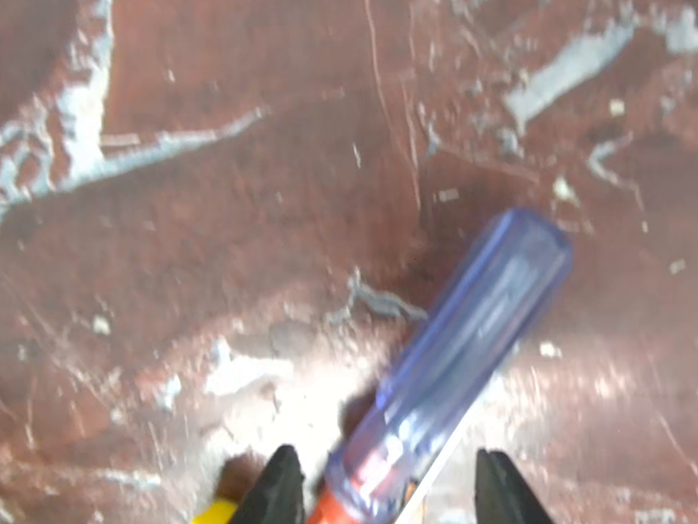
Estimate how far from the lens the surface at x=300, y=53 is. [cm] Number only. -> 11.3
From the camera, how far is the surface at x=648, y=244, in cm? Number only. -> 11.2
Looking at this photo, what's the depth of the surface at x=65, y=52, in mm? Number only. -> 121
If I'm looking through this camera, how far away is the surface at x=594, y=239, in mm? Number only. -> 114
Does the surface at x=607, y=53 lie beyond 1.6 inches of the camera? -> Yes
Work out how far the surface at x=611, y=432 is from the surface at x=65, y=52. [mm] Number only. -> 173
